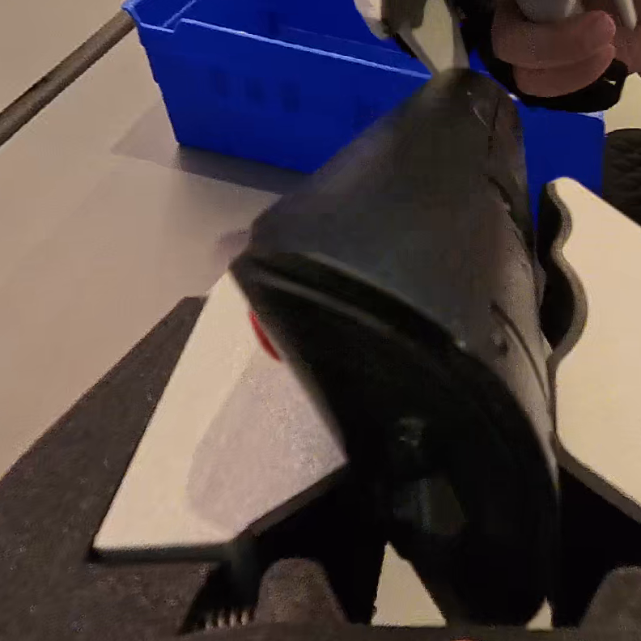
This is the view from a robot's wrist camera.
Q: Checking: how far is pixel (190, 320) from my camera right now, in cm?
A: 9.6 cm
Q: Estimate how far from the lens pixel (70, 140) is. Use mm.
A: 468 mm
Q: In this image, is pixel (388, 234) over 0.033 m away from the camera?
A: yep
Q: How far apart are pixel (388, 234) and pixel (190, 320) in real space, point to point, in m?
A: 0.042 m
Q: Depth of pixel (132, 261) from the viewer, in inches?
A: 15.7 in
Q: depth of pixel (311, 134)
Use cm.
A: 41.2 cm
